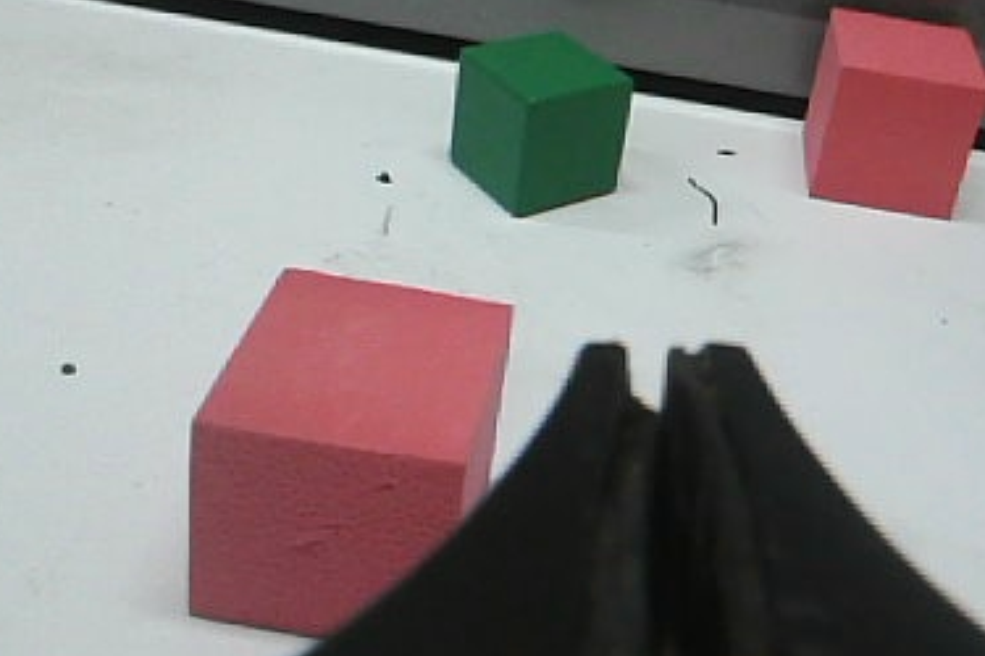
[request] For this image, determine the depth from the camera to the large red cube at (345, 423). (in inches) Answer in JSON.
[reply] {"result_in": 10.9}
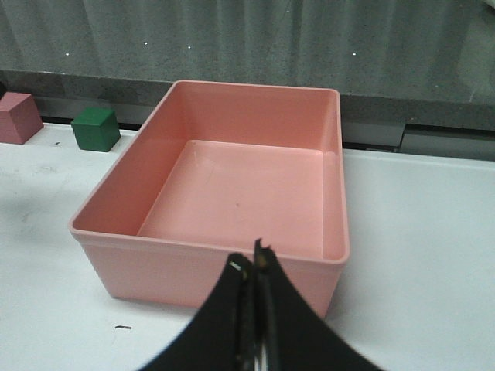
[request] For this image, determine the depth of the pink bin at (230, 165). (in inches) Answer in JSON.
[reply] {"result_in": 22.2}
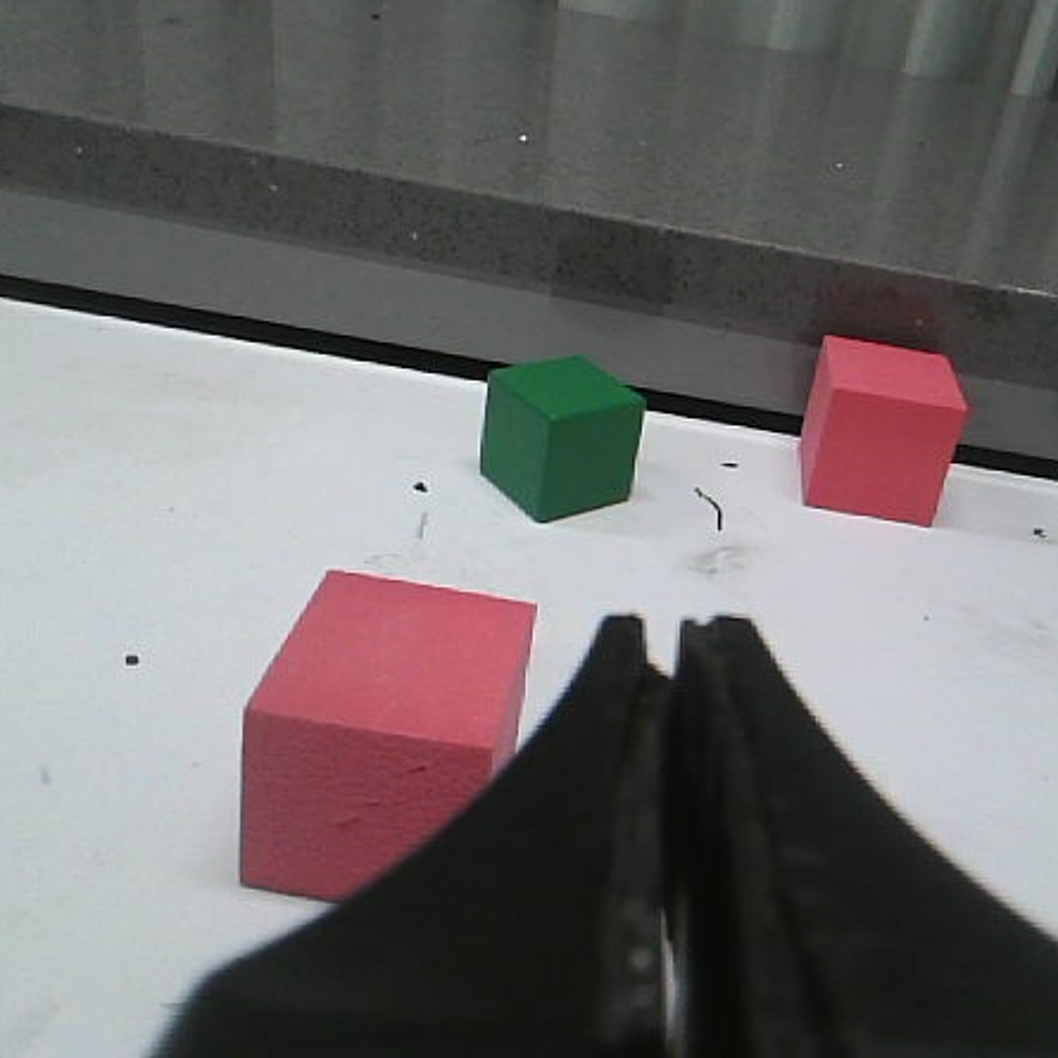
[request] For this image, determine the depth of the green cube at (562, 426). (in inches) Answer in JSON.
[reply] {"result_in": 18.0}
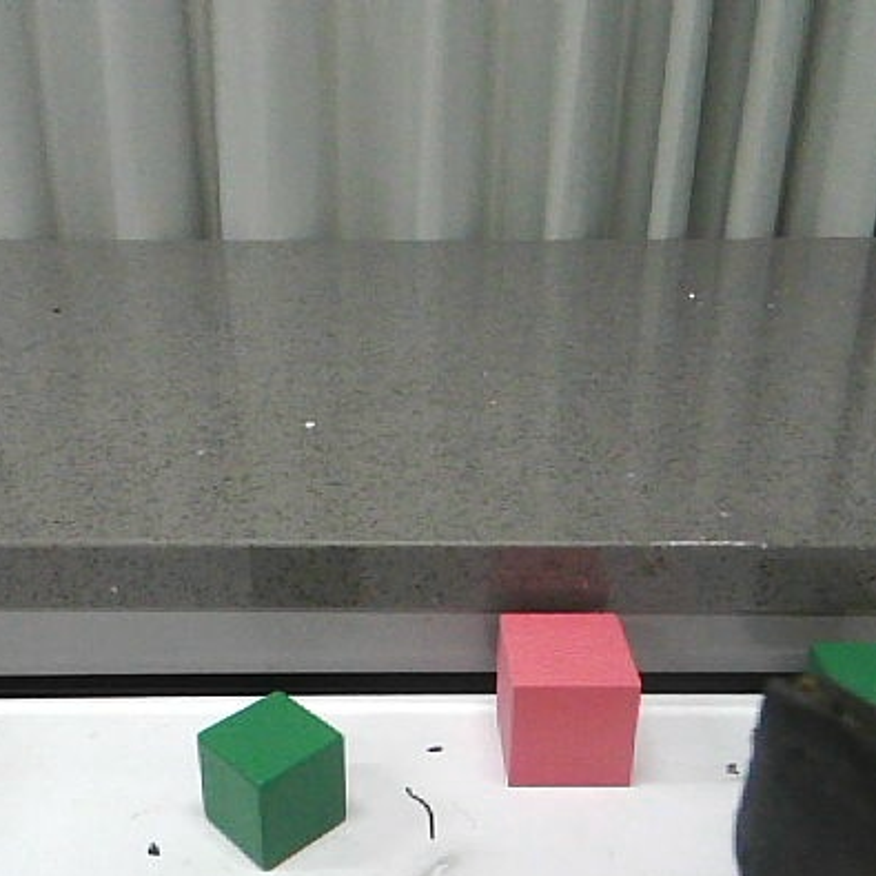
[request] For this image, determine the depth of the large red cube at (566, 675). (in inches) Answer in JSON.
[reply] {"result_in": 19.8}
